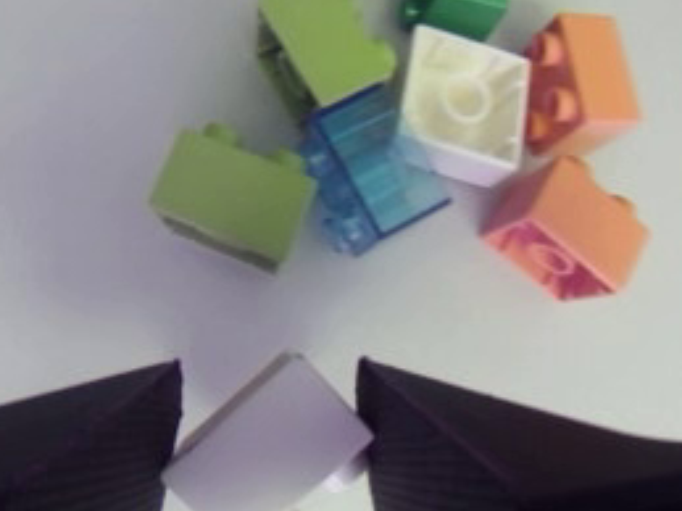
the lime-green brick at (233, 196) width estimate (cm):
2
point-to-point distance the lime-green brick at (233, 196)–the orange brick at (583, 104) (cm):
9
the lime-green brick at (233, 196) longest dimension (cm):
3
